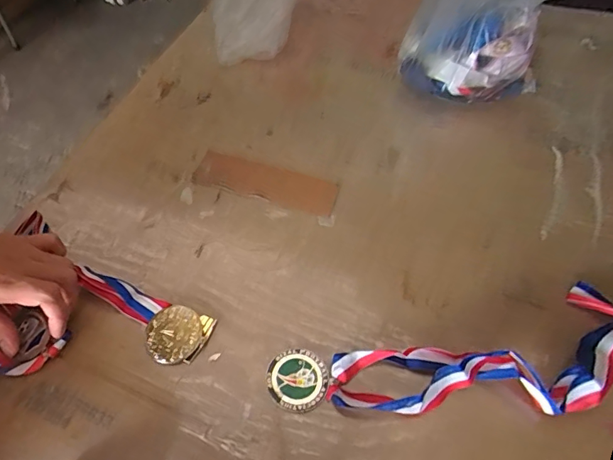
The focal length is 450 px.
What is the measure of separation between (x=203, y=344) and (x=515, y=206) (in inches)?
13.24

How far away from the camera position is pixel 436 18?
0.515 meters

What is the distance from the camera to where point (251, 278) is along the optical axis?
1.497 feet

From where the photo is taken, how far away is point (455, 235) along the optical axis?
455mm

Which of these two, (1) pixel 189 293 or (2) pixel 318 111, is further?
(2) pixel 318 111

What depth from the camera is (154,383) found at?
363 mm

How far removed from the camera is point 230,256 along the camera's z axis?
0.461m

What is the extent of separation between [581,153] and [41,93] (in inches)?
78.78

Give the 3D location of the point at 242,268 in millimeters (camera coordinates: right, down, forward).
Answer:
(-68, 40, 458)

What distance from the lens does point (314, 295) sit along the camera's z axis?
44.2 centimetres

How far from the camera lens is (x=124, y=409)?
1.138 ft

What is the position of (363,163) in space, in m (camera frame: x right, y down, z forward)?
(0.061, -0.076, 0.518)

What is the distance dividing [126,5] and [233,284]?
2.320 metres

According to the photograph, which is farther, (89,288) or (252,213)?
(252,213)

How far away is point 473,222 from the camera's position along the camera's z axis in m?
0.469

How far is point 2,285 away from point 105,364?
107 mm

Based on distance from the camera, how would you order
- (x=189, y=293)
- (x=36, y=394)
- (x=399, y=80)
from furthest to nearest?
(x=399, y=80)
(x=189, y=293)
(x=36, y=394)

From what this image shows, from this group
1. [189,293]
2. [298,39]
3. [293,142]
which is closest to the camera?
[189,293]

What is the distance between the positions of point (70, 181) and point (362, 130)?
0.356m

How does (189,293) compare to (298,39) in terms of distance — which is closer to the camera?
(189,293)

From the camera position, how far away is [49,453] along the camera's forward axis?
0.321 meters

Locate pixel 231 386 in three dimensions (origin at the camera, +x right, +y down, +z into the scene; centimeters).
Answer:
(-6.3, 12.6, 36.3)

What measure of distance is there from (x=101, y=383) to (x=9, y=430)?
7.5 cm
